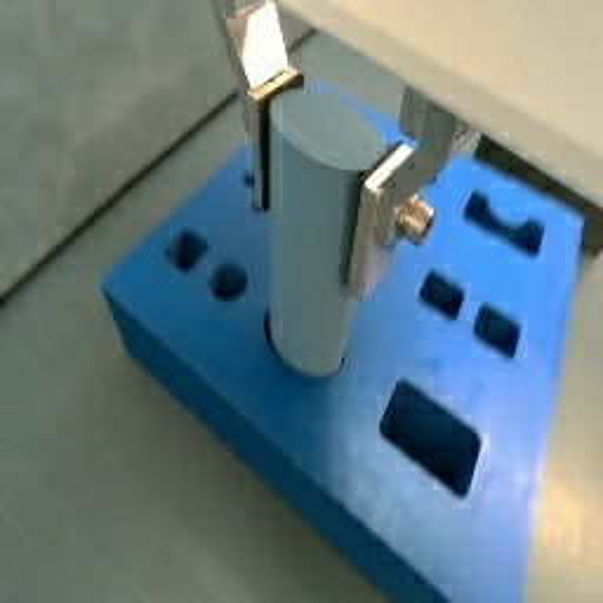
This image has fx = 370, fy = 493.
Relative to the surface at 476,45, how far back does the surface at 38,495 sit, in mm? Around 132 millimeters deeper.
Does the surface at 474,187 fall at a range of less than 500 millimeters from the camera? yes
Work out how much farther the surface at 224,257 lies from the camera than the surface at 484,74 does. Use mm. By about 157 millimeters.
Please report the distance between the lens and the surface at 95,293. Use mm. It's roughly 270 millimeters from the lens.
